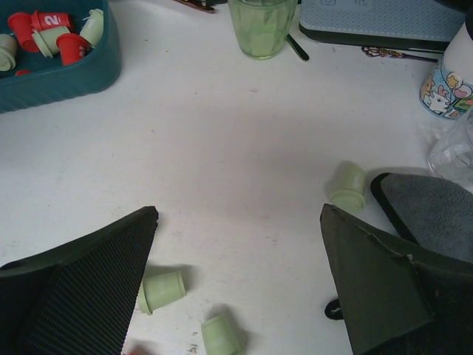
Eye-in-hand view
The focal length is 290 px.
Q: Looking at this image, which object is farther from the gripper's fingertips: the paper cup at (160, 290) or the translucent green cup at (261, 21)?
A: The translucent green cup.
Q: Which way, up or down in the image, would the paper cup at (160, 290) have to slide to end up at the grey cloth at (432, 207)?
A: Up.
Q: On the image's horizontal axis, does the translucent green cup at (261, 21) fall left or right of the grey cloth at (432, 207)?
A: Left.
